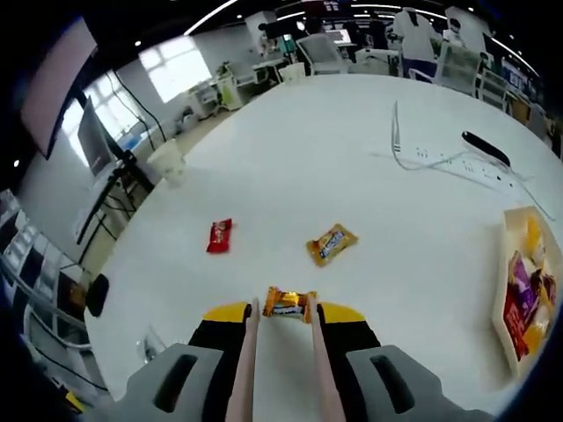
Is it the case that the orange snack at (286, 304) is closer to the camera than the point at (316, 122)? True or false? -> True.
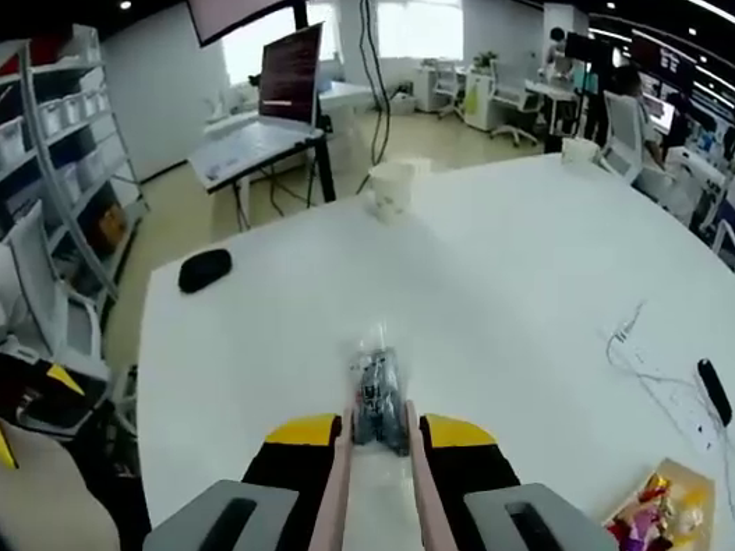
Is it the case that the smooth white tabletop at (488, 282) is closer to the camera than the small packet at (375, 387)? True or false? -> False.
